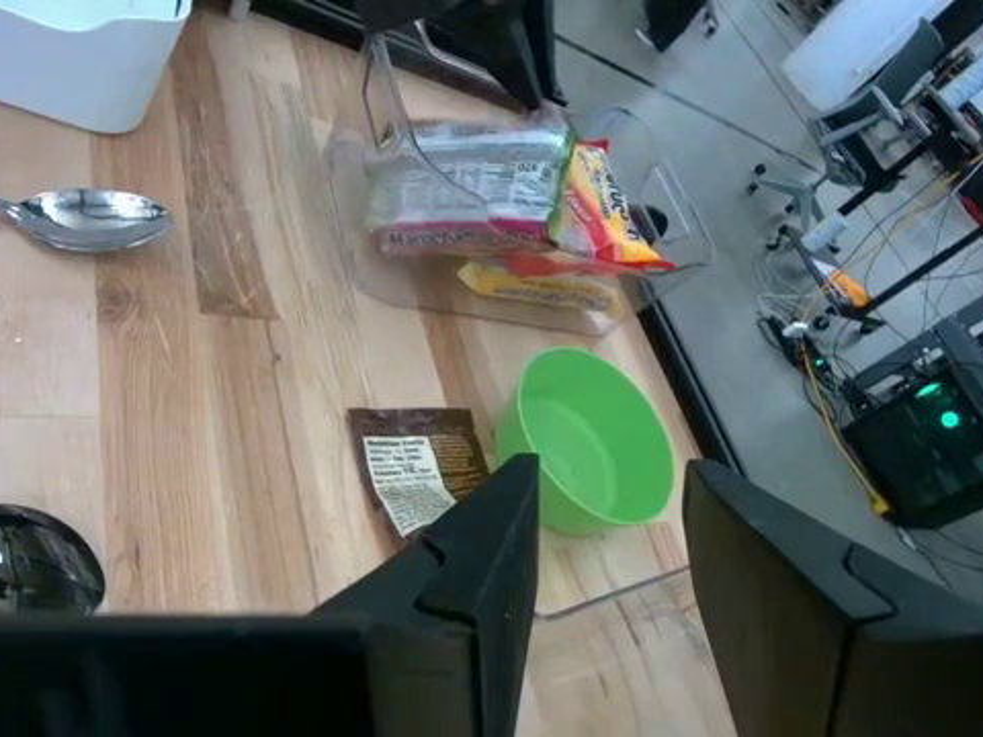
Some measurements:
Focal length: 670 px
1. How far must the fingertips go to be at the packet @ (418, 451) in centimetres? Tell me briefly.
Roughly 27.4 cm.
2. The green bowl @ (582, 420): how far in front of the fingers, along the direction the hand points in centimetres? Tell me briefly.
I'd say 32.0 cm.
